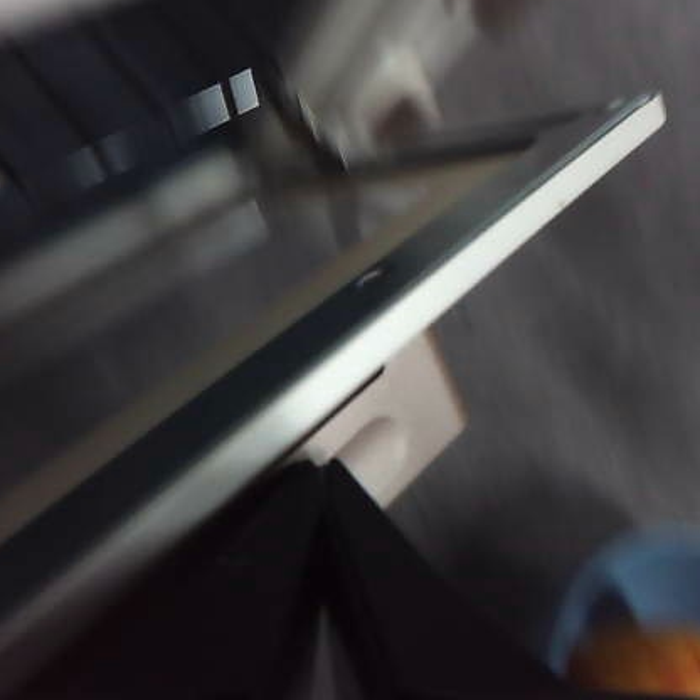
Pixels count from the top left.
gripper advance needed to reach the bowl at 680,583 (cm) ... 13.2
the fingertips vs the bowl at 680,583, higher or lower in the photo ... higher
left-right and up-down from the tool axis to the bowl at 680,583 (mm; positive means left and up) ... (-136, -135)
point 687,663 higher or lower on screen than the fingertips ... lower
